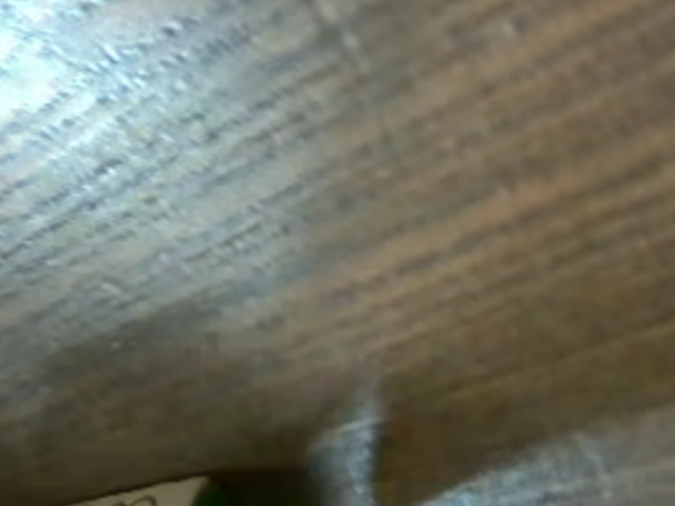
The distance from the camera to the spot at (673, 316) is 80 mm.
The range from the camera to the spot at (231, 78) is 79 mm.
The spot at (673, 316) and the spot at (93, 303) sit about 60 mm from each other.
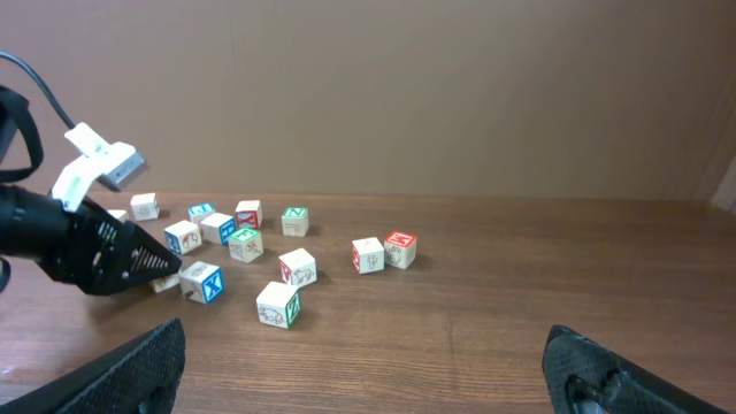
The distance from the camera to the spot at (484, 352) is 326 mm.
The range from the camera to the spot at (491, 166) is 607 mm.
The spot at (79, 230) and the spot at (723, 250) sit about 728 mm from each other.
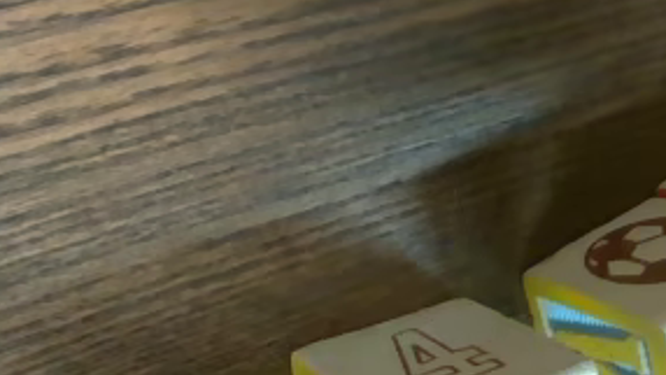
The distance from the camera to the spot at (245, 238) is 104 mm.
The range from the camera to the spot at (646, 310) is 103 mm.
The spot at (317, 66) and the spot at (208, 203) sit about 24 mm from each other.
